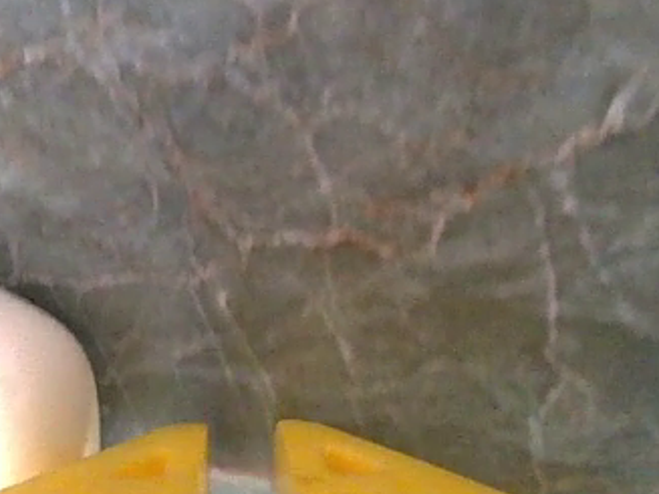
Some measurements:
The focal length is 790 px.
The z-distance from the camera to point <5, 410> is 0.08 meters.
The distance between the lens and point <150, 317> is 0.09 meters.
Relative to the camera, point <535, 59> sits at a depth of 0.06 meters.
The range from the camera to point <313, 188> is 0.07 meters.
